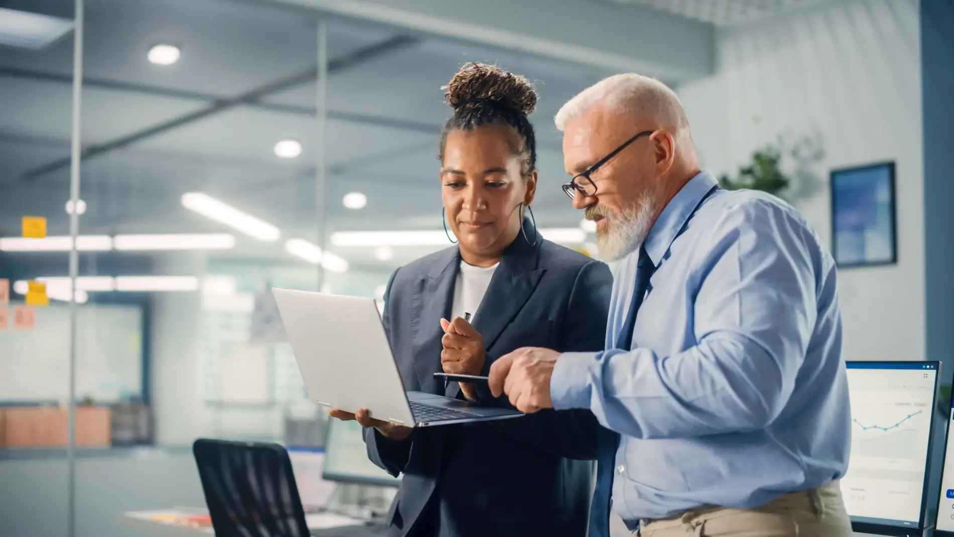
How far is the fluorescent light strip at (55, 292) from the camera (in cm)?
372.9
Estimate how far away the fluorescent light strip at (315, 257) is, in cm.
452.0
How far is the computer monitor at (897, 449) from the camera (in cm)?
195.7
